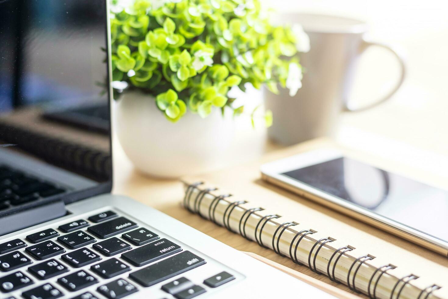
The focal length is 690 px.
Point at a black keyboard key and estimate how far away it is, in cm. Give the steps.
Position in the image: (166, 269)
Endpoints: (133, 279), (201, 258)
Size in the image = √((201 - 133)² + (279 - 258)²) = 71 px
True size ≈ 3.4 cm
Depth = focal length × true size / size in the image = 690 × 3.4 / 71 = 33.0 cm
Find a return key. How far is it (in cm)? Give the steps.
Position in the image: (151, 252)
Endpoints: (123, 259), (178, 245)
Size in the image = √((178 - 123)² + (259 - 245)²) = 57 px
True size ≈ 2.8 cm
Depth = focal length × true size / size in the image = 690 × 2.8 / 57 = 33.9 cm
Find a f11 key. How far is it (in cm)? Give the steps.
Position in the image: (42, 235)
Endpoints: (26, 239), (58, 232)
Size in the image = √((58 - 26)² + (239 - 232)²) = 33 px
True size ≈ 1.7 cm
Depth = focal length × true size / size in the image = 690 × 1.7 / 33 = 35.5 cm
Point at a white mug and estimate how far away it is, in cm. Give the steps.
Position in the image: (323, 78)
Endpoints: (288, 144), (354, 20)
Size in the image = √((354 - 288)² + (144 - 20)²) = 140 px
True size ≈ 10.5 cm
Depth = focal length × true size / size in the image = 690 × 10.5 / 140 = 51.8 cm
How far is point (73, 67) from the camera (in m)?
0.38
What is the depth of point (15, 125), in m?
0.36
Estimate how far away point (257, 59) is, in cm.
45.0
